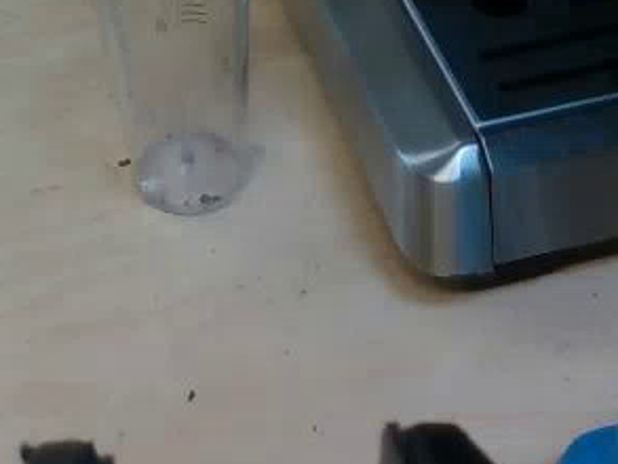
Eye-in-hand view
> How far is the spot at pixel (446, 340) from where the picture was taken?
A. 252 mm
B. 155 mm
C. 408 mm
C.
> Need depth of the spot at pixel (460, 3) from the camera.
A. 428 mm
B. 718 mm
A.
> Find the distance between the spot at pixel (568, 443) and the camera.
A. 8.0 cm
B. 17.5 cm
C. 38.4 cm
C.
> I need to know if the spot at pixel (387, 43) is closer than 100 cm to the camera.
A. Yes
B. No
A.
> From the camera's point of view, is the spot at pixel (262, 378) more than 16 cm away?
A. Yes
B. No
A.
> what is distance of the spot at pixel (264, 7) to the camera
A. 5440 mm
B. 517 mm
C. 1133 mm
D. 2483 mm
B.
